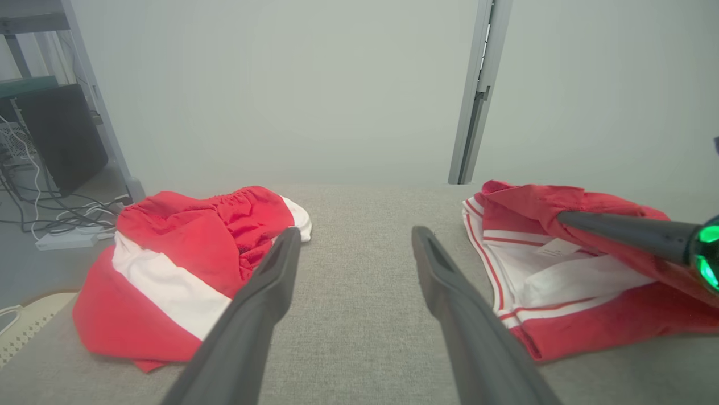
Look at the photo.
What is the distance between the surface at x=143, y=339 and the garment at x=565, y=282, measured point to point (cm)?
33 centimeters
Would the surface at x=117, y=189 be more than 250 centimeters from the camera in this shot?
No
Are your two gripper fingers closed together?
No, they're apart.
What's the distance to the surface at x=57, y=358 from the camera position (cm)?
20 centimeters
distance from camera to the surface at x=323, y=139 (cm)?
76 centimeters
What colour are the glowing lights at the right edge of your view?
Green.
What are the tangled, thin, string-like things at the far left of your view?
Cables.
